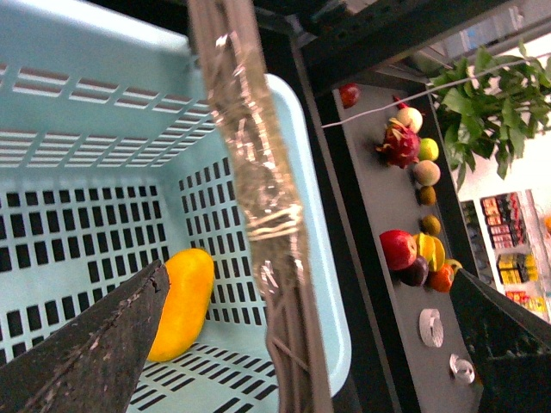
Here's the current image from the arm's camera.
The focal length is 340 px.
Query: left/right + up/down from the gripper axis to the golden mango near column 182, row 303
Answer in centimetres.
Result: 10.4 centimetres left and 18.5 centimetres down.
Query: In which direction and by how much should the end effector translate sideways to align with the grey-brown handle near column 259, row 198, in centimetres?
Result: 1.4 centimetres left.
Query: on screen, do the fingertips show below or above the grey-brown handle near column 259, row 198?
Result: Below.
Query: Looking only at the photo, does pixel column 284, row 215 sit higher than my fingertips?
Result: Yes.
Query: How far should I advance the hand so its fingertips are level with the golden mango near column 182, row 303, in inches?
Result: 6.5 inches.
